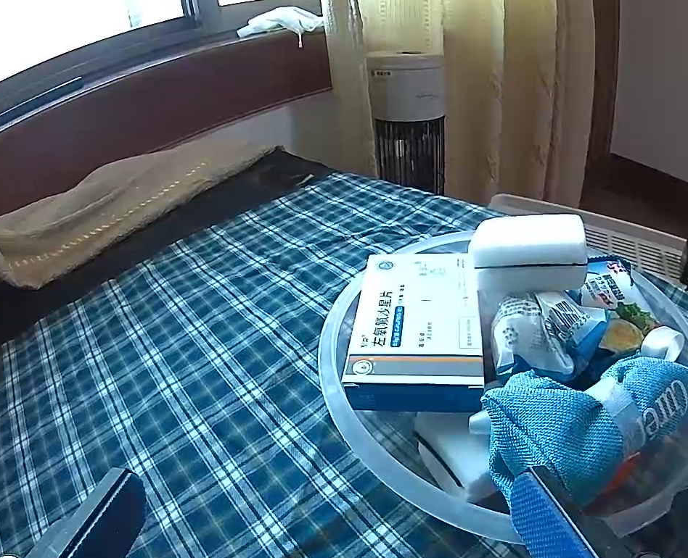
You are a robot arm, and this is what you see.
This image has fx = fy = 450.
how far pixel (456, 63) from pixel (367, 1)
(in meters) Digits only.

0.277

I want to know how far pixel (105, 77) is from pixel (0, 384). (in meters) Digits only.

0.385

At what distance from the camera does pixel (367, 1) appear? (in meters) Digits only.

0.618

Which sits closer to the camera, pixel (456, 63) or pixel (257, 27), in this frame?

pixel (257, 27)

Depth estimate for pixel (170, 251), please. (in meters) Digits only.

0.411

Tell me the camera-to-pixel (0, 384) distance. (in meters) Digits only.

0.283

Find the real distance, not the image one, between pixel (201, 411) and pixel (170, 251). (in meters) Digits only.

0.213

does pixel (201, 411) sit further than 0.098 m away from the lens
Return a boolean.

true

